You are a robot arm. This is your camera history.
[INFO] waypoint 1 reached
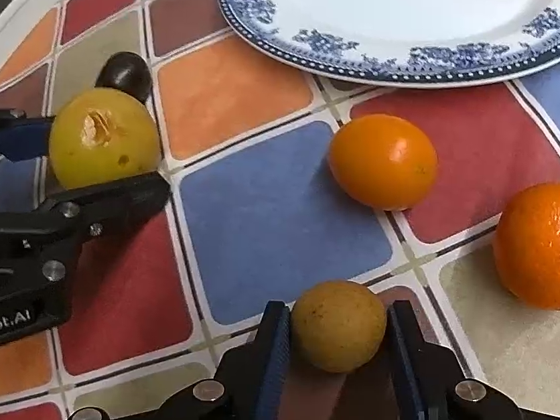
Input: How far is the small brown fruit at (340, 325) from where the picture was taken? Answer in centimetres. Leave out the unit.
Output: 10.6
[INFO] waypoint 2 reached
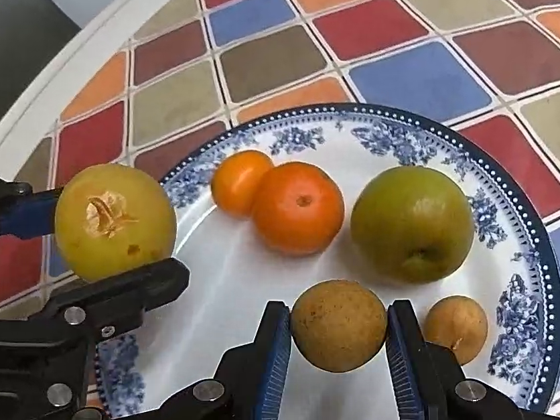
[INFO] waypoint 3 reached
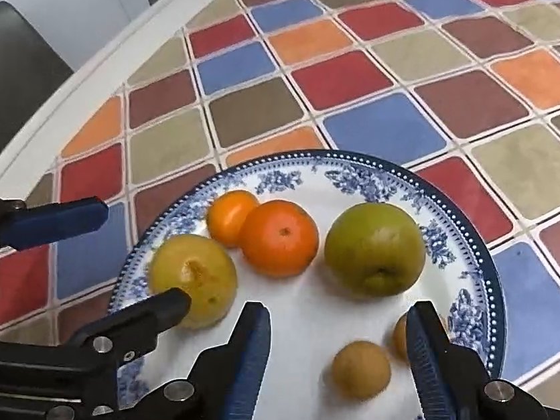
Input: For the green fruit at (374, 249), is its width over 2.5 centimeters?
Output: yep
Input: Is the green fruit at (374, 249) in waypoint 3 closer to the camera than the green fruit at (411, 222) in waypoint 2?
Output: nope
